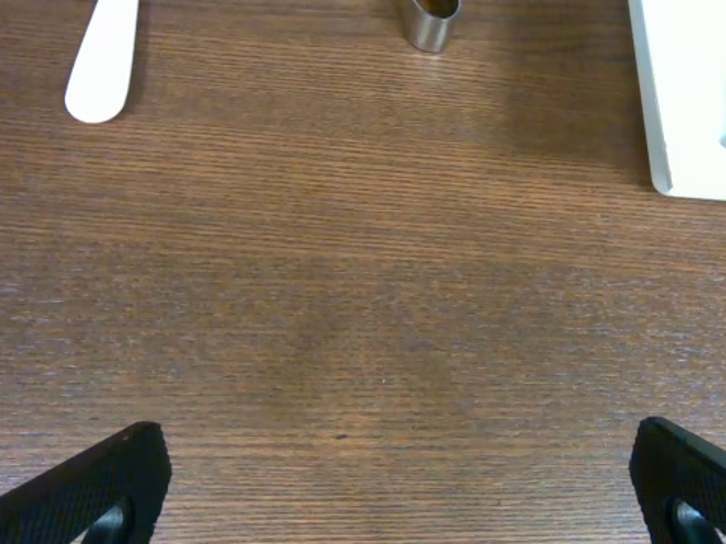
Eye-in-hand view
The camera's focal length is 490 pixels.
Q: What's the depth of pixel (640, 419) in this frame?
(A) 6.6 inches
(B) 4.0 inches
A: A
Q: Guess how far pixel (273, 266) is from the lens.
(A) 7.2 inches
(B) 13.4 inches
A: A
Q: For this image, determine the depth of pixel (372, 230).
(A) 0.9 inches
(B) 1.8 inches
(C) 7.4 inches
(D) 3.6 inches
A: C
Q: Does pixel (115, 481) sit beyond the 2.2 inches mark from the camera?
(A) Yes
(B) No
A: A
